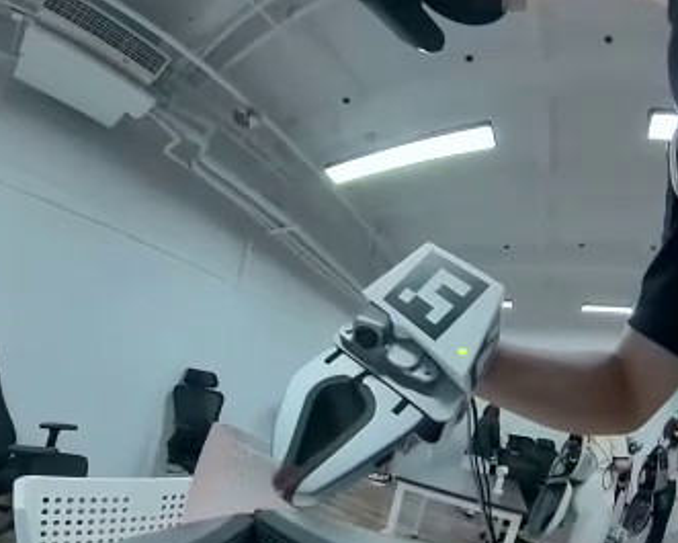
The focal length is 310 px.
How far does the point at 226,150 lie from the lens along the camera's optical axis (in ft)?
9.219

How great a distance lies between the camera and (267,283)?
368.4cm

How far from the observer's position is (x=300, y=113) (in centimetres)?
308.2

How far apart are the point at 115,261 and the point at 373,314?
262.9 cm

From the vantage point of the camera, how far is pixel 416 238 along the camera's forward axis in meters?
5.150

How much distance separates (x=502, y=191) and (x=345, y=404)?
4211 mm

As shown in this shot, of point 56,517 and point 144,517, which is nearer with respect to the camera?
point 56,517

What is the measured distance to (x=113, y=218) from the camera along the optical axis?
2.172m

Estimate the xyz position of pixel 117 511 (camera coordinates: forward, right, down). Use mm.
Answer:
(260, -288, 315)

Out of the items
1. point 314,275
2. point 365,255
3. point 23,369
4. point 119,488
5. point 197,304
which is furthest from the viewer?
point 365,255

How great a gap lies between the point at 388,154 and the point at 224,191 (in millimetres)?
1408

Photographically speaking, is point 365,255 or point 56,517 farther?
point 365,255

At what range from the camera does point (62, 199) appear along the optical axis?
1.815 metres

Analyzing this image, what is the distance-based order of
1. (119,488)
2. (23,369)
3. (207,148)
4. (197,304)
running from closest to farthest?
(119,488) → (23,369) → (207,148) → (197,304)

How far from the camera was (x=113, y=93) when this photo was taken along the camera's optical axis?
1764 millimetres

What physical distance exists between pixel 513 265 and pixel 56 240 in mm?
5993

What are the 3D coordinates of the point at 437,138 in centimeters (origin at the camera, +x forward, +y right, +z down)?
(211.0, 65.6, -87.9)

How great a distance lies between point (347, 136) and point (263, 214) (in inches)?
47.56

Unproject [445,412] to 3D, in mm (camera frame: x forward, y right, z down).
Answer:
(186, 72, 85)

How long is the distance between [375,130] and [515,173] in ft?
5.220

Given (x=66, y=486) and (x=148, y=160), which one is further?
(x=148, y=160)

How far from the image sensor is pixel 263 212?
3.112 meters

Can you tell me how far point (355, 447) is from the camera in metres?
0.177
